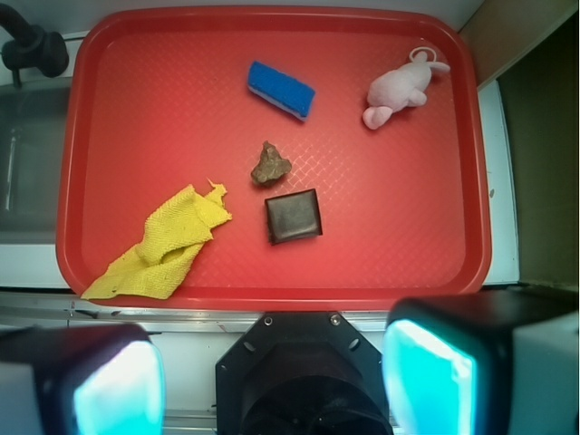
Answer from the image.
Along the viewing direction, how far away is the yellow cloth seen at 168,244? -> It's roughly 27.4 centimetres from the lens.
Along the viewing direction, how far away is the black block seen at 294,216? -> It's roughly 27.9 centimetres from the lens.
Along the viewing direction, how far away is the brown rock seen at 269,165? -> It's roughly 28.1 centimetres from the lens.
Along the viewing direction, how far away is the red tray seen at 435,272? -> It's roughly 29.4 centimetres from the lens.
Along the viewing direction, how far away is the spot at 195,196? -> It's roughly 28.7 centimetres from the lens.
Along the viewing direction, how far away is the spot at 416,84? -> It's roughly 27.5 centimetres from the lens.
